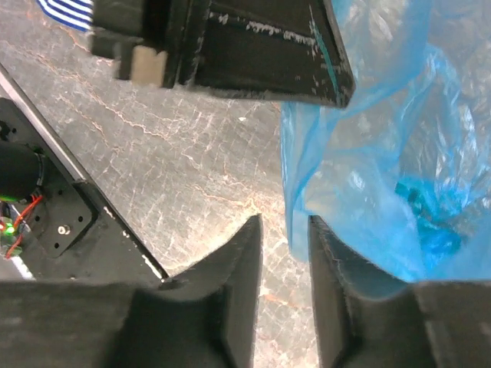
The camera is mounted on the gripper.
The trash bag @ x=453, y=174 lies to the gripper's right.
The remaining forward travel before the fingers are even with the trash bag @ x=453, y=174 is 3.8 in.
